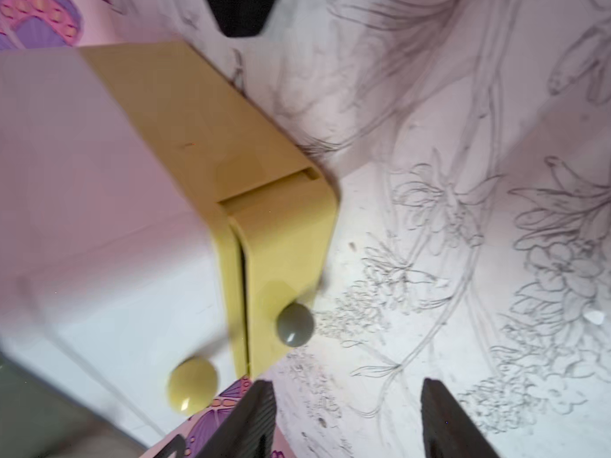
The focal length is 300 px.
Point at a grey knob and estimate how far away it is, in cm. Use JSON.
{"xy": [295, 324], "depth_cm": 20.6}
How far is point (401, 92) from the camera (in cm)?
12.3
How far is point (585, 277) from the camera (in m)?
0.10
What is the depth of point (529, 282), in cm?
11.6
